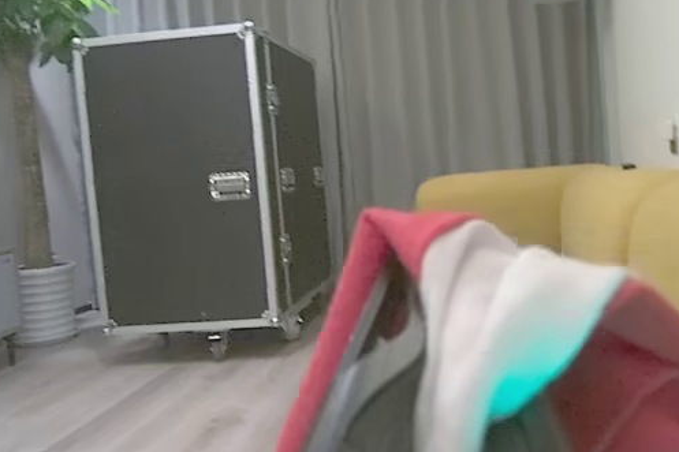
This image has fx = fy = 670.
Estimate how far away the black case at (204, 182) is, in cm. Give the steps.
True span ≈ 116.3 cm
Endpoints: (189, 30), (220, 336)
Apparent span = √((220 - 189)² + (336 - 30)²) = 308 px
Depth = focal length × true span / apparent span = 670 × 116.3 / 308 = 253.0 cm
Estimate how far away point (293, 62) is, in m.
2.98
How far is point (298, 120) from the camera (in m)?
3.02
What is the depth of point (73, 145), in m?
3.62
